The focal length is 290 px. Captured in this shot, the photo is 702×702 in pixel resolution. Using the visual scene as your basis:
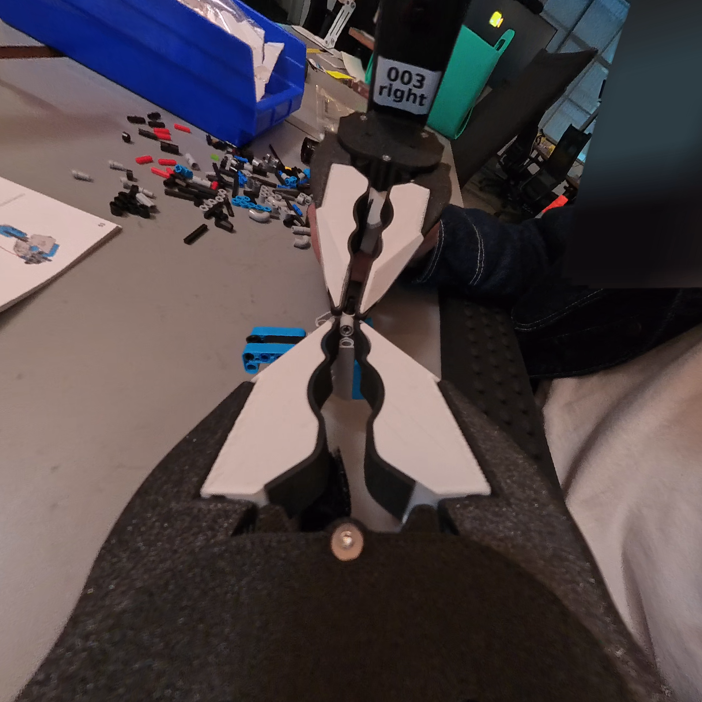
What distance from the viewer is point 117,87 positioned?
0.339m

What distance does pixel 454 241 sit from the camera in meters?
0.298

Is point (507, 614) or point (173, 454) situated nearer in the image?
point (507, 614)

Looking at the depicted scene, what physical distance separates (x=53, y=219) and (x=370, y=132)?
0.729 ft

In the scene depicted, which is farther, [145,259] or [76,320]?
[145,259]

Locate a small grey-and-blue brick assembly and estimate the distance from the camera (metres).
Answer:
[343, 368], 0.149 metres

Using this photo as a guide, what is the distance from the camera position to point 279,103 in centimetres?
38.4

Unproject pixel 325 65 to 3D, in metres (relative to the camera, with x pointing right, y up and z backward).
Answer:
(-0.084, 0.933, -0.961)

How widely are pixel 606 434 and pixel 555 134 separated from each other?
258.73 inches

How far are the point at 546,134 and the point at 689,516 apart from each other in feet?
21.716

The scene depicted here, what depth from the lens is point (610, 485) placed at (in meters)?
0.232

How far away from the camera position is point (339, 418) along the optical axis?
205mm

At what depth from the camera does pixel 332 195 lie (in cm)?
17.3

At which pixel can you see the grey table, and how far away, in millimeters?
[152, 342], 182 millimeters

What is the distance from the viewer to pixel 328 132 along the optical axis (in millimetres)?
196

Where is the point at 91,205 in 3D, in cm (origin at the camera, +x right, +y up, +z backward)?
(-19.7, 11.1, -22.4)

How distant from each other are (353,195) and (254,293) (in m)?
0.114

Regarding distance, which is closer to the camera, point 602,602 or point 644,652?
point 602,602

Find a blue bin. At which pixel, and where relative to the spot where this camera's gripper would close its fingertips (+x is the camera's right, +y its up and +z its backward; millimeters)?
(171,64), offset (-194, 294, -165)

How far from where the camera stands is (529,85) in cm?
81.3
